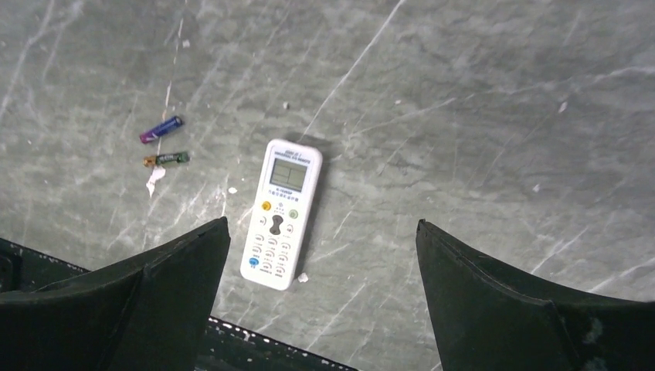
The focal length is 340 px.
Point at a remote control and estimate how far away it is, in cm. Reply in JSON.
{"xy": [281, 214], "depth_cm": 29.0}
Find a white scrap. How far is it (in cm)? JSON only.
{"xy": [154, 178], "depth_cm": 33.2}
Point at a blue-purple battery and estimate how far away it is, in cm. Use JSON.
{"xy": [161, 129], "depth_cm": 31.4}
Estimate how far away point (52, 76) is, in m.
0.337
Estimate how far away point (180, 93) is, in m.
0.316
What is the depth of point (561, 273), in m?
0.280
